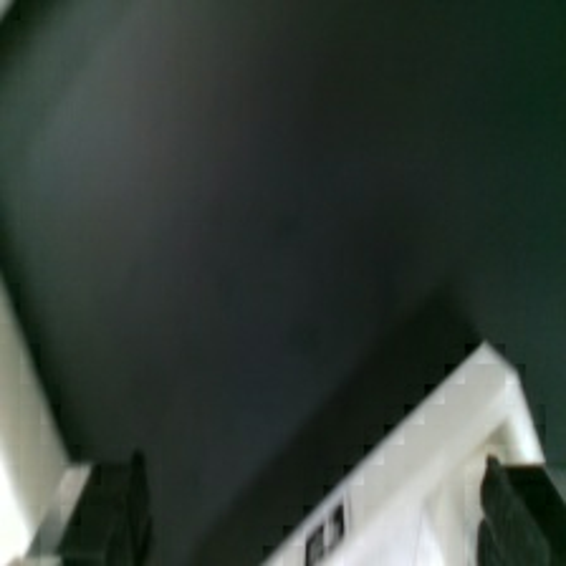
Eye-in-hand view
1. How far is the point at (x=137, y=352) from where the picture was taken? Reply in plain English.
The depth is 19.0 cm.
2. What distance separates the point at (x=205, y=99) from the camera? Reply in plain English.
Roughly 18.0 cm.
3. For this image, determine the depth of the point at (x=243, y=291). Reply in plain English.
Around 18.4 cm.
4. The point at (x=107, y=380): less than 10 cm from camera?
No.
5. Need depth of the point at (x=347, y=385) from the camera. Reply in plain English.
Its depth is about 18.3 cm.
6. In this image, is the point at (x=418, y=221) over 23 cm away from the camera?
No.
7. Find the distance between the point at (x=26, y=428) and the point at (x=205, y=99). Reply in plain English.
It comes to 11.3 cm.
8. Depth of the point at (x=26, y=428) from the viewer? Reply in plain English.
17.6 cm, roughly.
